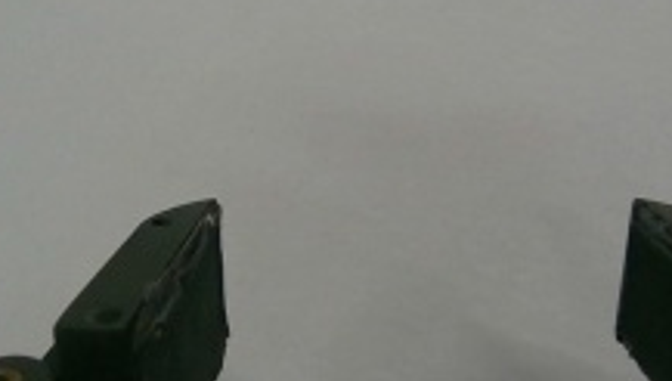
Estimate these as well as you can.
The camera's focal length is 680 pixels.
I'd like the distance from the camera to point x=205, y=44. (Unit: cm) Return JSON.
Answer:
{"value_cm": 18.2}
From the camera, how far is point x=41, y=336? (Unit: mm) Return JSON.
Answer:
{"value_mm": 135}
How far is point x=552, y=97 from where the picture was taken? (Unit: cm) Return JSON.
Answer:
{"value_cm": 16.2}
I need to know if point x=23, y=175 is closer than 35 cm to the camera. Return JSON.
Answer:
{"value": true}
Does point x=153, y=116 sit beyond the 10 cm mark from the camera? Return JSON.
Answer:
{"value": true}
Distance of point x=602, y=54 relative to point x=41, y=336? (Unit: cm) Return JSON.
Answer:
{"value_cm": 14.5}
